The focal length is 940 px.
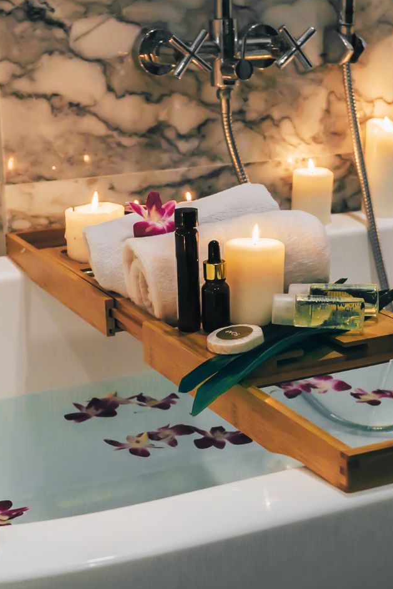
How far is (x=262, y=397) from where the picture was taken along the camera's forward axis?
0.98m

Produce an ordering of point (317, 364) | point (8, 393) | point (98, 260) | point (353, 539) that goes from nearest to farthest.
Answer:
point (353, 539), point (317, 364), point (98, 260), point (8, 393)

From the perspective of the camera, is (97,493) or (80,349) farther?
(80,349)

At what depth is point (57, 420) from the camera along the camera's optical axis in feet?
5.04

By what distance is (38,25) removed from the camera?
5.26 ft

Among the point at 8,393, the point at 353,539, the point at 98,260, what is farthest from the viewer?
the point at 8,393

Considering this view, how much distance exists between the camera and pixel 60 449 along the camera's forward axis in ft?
4.72

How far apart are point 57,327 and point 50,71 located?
1.46 feet

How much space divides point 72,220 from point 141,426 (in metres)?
0.35

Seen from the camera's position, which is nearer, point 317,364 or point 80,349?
point 317,364

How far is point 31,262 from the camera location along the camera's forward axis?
1.57 m

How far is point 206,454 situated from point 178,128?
66 centimetres

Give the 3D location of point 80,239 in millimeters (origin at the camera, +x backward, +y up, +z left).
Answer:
(-1499, 88, 185)

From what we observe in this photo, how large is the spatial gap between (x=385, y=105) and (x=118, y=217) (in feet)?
2.43

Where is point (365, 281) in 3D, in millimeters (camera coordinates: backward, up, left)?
(-1865, 26, -336)

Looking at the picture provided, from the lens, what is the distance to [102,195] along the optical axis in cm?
173

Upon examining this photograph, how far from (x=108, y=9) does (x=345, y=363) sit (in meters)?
0.88

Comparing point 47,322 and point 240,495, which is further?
point 47,322

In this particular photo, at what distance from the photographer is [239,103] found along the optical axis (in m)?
1.81

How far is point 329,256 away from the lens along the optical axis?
1221 millimetres

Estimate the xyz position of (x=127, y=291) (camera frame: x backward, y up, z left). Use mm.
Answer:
(-1234, 4, 90)

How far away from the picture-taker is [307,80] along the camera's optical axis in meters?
1.87

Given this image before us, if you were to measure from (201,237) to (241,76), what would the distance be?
56cm
